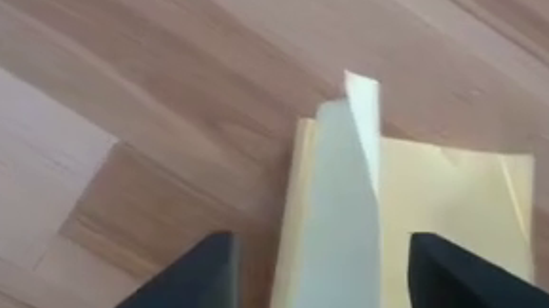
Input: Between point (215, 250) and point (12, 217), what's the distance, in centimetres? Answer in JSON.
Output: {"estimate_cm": 9.3}
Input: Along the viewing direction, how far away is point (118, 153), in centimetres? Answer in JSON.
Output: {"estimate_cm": 17.4}
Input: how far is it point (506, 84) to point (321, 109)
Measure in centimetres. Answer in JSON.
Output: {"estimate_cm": 6.7}
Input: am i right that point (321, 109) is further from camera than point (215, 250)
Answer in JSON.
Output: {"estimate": true}
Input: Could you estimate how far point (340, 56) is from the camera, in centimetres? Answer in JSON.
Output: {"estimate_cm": 19.4}
